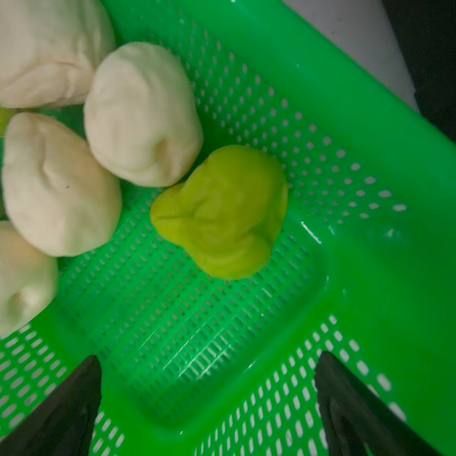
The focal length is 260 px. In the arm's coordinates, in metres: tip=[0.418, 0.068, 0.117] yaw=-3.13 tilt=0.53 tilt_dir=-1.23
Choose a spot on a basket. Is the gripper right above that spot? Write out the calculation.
Basket: pixel (436, 236)
Going straight down, the gripper lands at: (230, 301)
Offset right in the image: about 0.081 m
Offset up in the image: about 0.047 m
Image right, in the arm's axes = (cos(yaw), sin(yaw)) = (cos(-3.13), sin(-3.13)) = (-1.000, -0.012)
Image up, in the arm's axes = (-sin(yaw), cos(yaw)) = (0.012, -1.000)
Move = offset right * image right + offset up * image up = 0.081 * (-1.000, -0.012) + 0.047 * (0.012, -1.000) = (-0.080, -0.048) m
Goal = tip + move = (0.418, 0.068) + (-0.080, -0.048) = (0.338, 0.020) m
Length of the move = sqrt((-0.080)^2 + (-0.048)^2) = 0.093 m
Lined up (within 0.02 m)? 0.093 >= 0.02, so no
